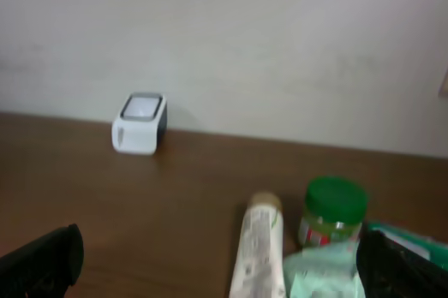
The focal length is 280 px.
Work out how far the gripper fingertips are from the pale packet near x=325, y=272.
a. 196 mm b. 350 mm
Answer:
a
